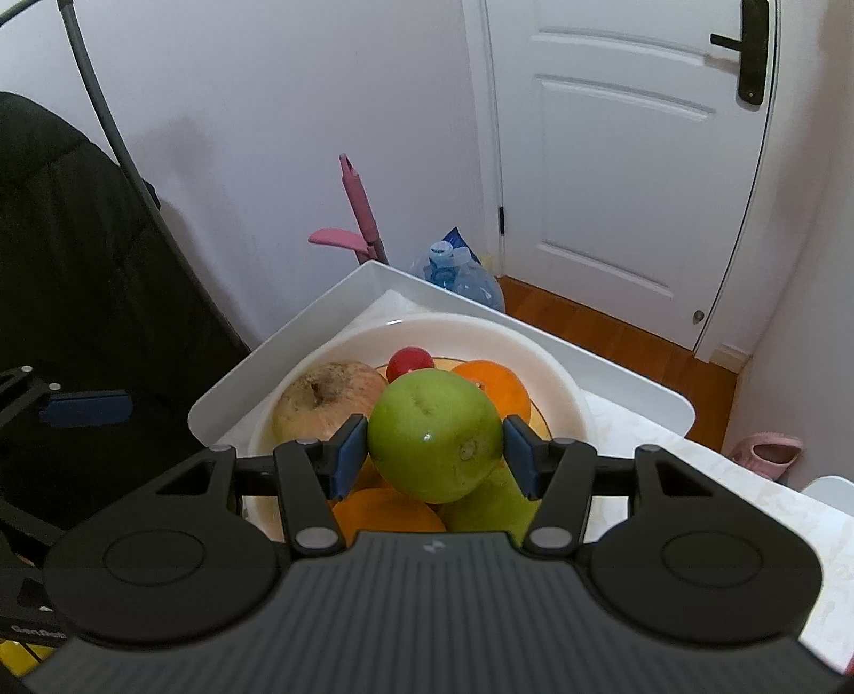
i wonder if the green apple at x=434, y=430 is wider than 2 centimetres Yes
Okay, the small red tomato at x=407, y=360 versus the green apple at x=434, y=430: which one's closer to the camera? The green apple
